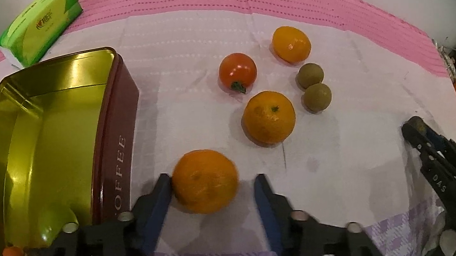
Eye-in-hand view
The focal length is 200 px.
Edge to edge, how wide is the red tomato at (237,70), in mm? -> Approx. 30 millimetres
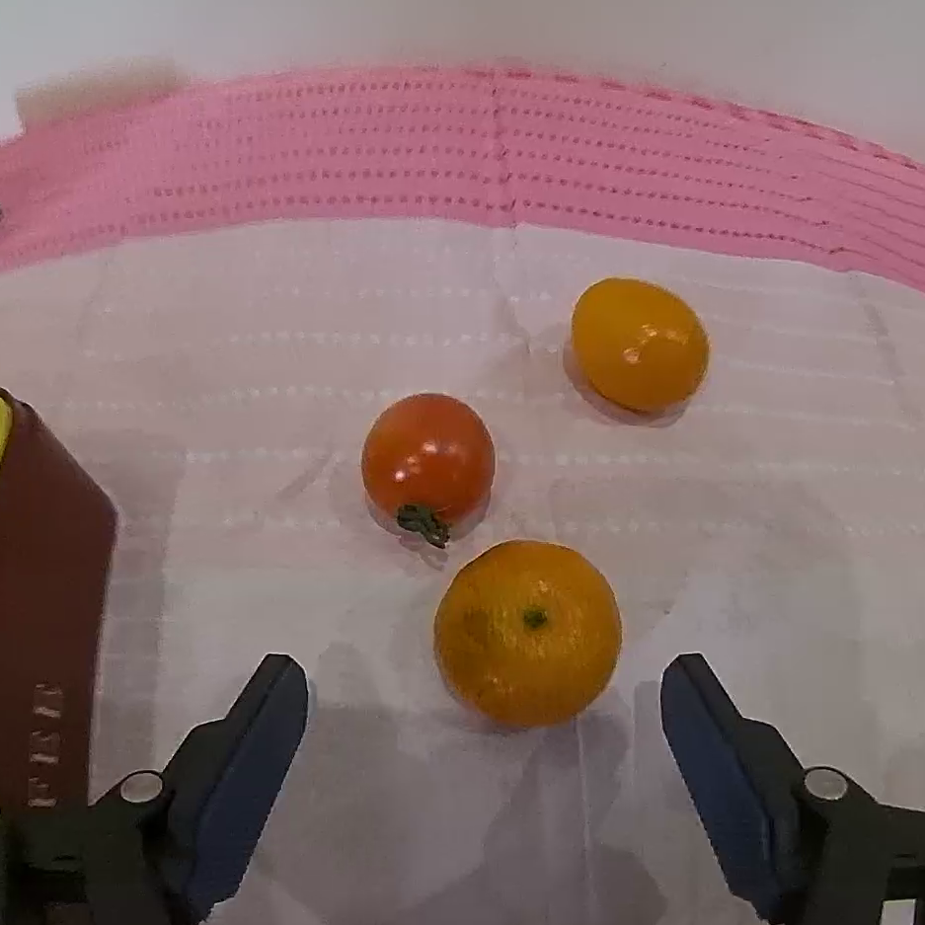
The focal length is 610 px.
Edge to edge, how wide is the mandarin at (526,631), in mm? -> Approx. 37 millimetres
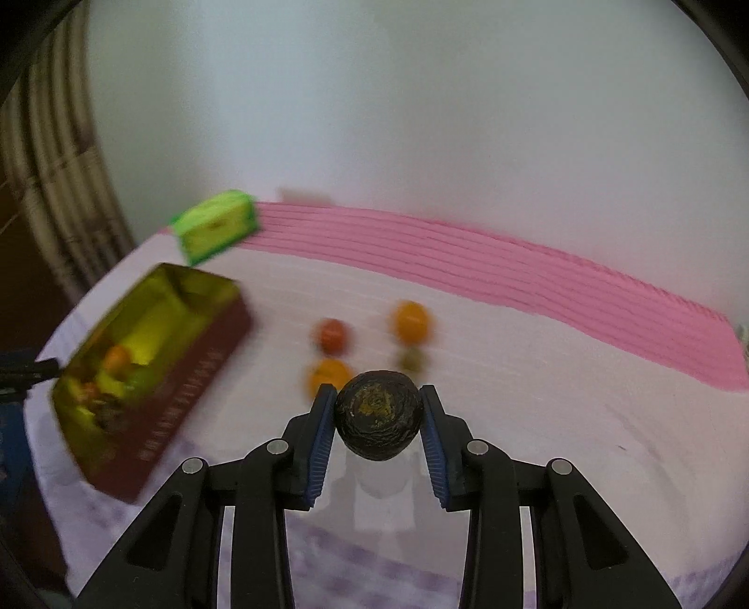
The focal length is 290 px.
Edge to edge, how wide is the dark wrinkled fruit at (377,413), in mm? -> Approx. 36 millimetres
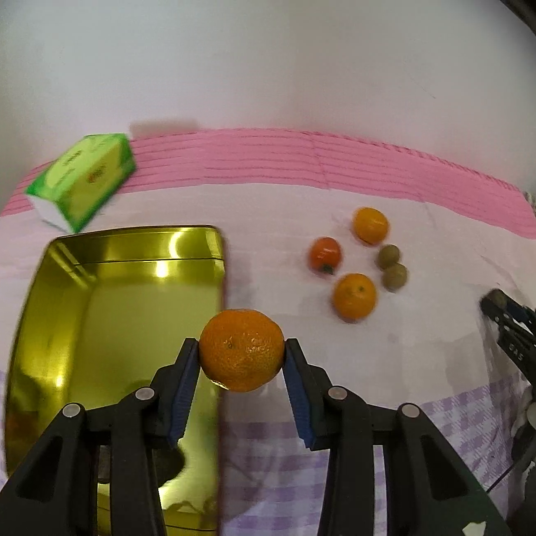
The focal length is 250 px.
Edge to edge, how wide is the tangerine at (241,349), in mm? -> Approx. 39 millimetres
